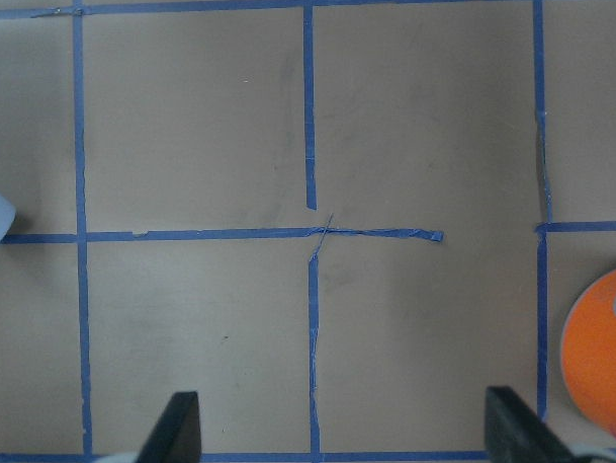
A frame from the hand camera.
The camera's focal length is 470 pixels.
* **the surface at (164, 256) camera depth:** 495 millimeters
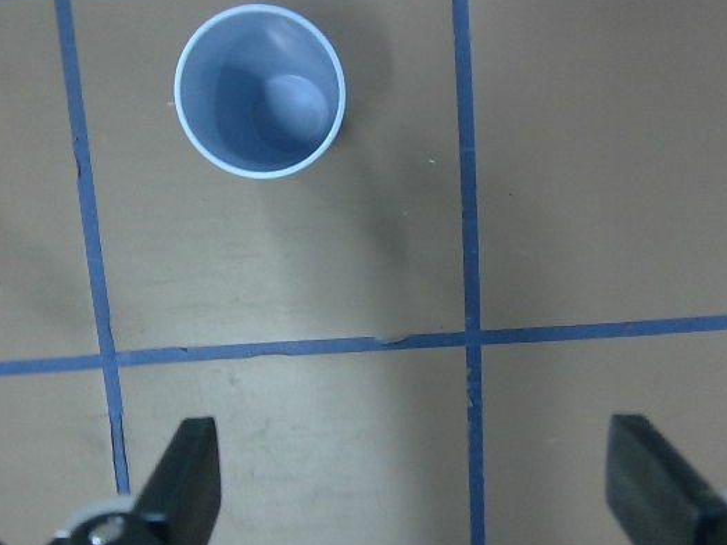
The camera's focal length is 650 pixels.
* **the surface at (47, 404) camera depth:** 432 millimeters
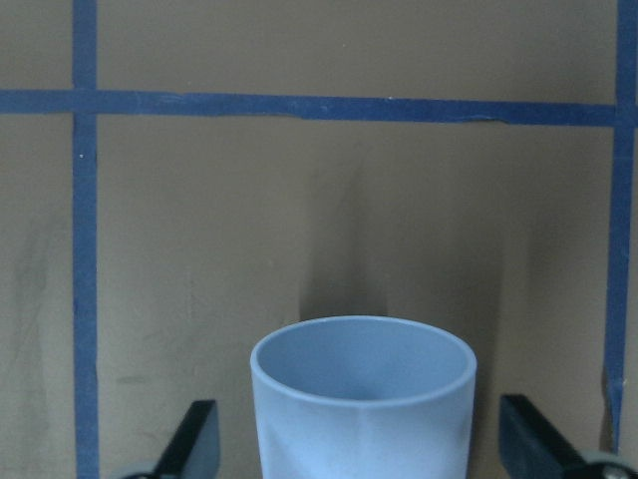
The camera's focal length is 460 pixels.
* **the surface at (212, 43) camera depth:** 195 millimeters
